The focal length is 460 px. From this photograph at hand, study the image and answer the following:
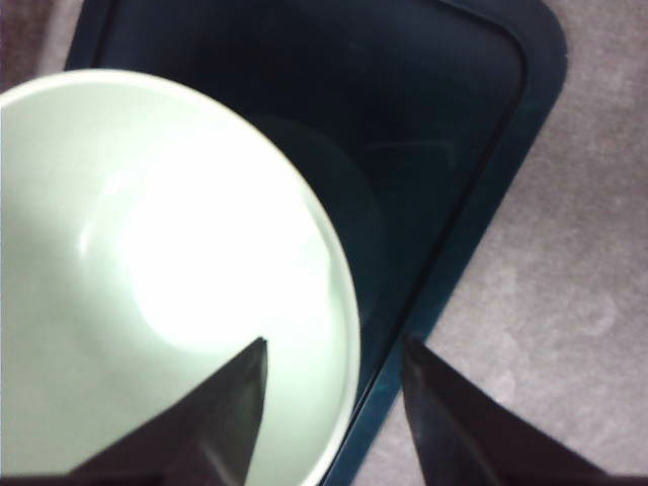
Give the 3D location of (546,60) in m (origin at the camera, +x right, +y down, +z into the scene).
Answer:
(0.065, -0.056, 0.141)

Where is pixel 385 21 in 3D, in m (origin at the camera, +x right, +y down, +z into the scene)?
(0.017, -0.072, 0.150)

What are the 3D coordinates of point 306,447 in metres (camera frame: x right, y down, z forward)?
(-0.007, 0.058, 0.129)

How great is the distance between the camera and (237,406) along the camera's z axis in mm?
94

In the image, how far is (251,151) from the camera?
0.362ft

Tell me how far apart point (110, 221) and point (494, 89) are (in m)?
0.14

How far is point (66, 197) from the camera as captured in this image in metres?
0.14

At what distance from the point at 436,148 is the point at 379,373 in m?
0.08

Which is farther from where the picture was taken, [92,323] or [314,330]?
[92,323]

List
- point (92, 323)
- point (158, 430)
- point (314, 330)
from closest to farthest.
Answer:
point (158, 430)
point (314, 330)
point (92, 323)

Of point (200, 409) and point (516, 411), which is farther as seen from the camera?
point (516, 411)

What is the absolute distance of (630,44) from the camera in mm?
143

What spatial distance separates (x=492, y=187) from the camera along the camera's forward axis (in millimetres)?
152

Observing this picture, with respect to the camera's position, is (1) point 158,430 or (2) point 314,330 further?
(2) point 314,330

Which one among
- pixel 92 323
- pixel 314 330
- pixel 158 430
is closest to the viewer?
pixel 158 430

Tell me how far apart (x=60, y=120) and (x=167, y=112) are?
2.9 centimetres

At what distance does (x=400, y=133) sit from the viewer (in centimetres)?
15.5

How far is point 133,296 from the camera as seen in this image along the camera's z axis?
17.5 cm

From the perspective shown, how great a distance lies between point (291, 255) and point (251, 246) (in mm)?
16

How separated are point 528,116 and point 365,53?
0.06 meters

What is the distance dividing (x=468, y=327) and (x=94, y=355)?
138mm

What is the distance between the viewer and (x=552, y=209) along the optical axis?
155 mm

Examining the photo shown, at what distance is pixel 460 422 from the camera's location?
3.18 inches
